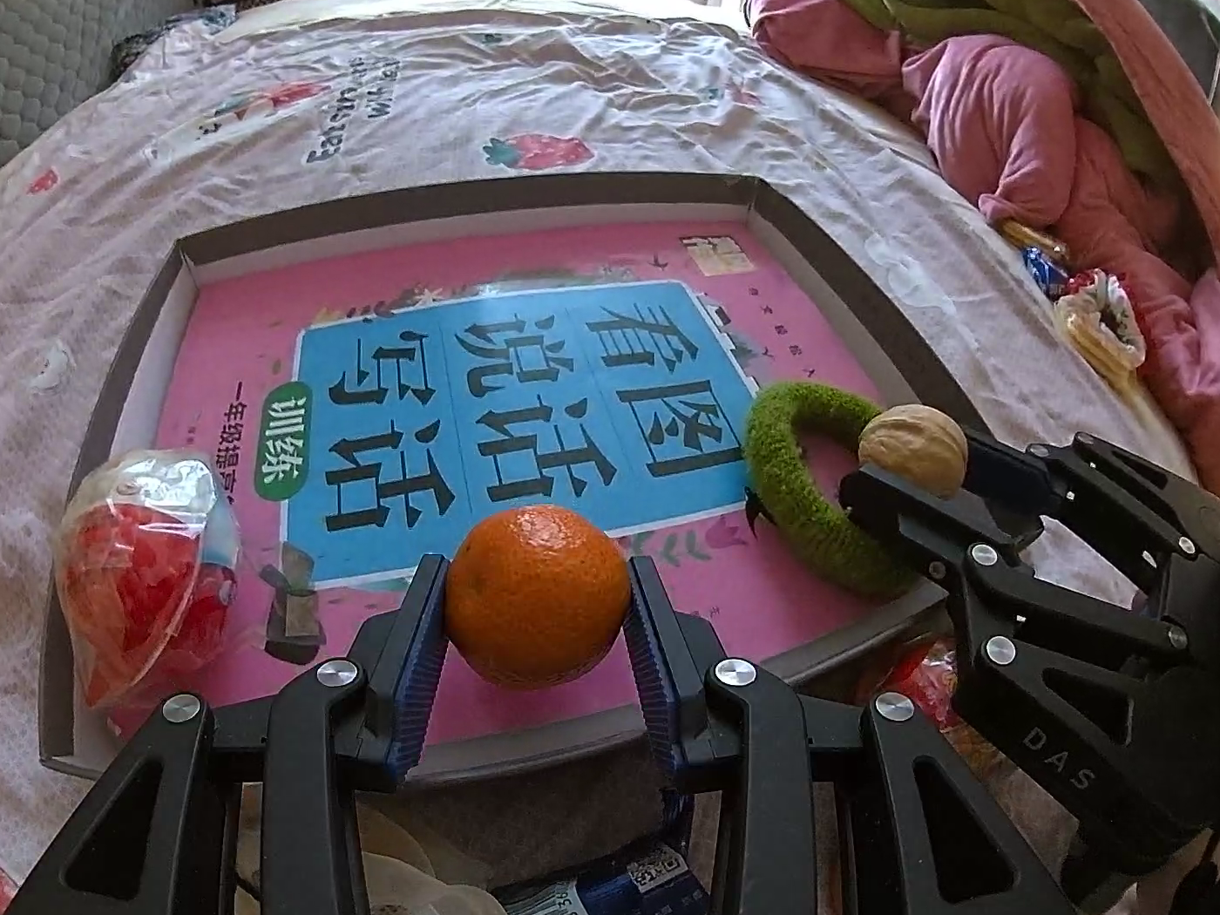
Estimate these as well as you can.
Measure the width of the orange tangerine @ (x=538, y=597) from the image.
Roughly 3.7 cm.

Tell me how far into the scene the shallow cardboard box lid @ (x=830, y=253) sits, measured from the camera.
Roughly 21.8 cm.

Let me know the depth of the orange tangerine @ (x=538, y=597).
Roughly 9.6 cm.

